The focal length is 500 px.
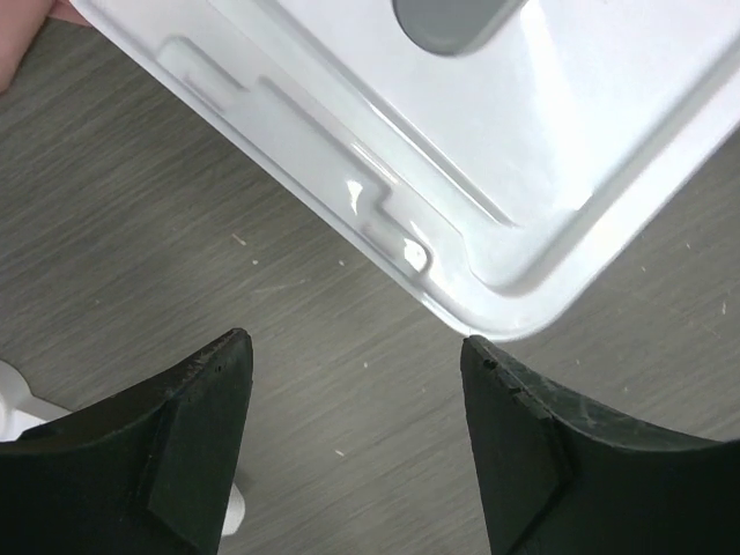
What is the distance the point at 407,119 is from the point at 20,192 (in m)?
0.26

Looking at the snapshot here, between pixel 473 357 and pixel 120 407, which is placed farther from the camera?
pixel 473 357

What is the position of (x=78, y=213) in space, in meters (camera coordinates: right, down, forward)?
(-0.181, -0.040, 0.305)

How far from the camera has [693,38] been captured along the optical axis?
16.2 centimetres

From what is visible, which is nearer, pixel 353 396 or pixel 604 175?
pixel 604 175

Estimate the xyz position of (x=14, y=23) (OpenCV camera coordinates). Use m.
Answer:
(-0.191, -0.136, 0.263)

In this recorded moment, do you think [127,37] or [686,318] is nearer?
[127,37]

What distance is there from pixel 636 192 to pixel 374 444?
0.26m

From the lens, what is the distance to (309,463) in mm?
357

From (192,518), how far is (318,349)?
9.49 inches

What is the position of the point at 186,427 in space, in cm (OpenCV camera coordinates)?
(-3.5, 2.8, 9.4)

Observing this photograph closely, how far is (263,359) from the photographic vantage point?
33.6 cm

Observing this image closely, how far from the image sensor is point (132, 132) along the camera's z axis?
0.30 metres

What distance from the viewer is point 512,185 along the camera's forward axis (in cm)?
16.9

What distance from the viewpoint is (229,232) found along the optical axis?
0.32 m

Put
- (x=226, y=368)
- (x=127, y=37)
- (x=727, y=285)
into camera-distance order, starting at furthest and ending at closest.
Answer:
(x=727, y=285)
(x=127, y=37)
(x=226, y=368)

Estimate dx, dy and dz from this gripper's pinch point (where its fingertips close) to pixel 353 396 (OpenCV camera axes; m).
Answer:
(-0.007, 0.064, 0.199)

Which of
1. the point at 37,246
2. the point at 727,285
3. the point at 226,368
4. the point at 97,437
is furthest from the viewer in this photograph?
the point at 727,285

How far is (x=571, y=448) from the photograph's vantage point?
0.07 m

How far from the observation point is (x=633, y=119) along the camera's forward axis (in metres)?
0.17

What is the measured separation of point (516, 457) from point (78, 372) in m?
0.32

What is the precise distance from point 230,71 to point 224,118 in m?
0.01

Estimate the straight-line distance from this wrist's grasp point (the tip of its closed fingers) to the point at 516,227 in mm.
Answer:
70

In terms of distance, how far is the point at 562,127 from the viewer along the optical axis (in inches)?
6.50

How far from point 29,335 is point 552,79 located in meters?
0.34

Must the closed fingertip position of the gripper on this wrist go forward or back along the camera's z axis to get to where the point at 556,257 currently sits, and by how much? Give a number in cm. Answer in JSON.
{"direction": "forward", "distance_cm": 2.9}

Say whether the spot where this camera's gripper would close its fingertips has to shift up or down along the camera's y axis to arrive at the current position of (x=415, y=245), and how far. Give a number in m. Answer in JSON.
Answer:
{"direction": "up", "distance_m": 0.030}
